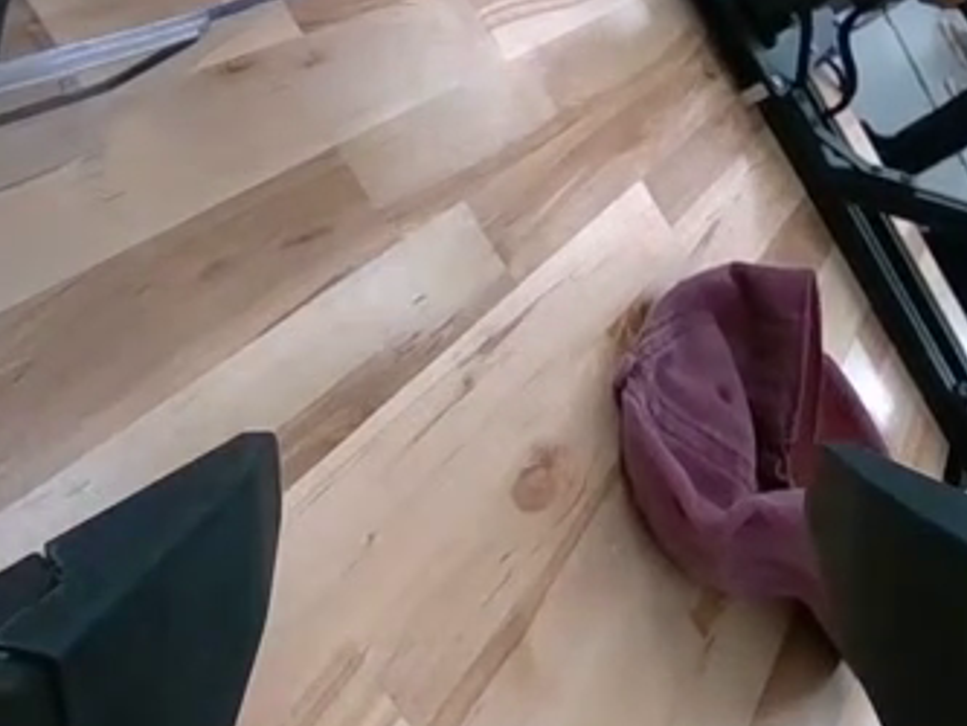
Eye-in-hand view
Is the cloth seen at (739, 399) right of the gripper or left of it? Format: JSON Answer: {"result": "right"}
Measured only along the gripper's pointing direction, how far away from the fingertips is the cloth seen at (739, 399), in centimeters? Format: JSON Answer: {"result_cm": 33.4}
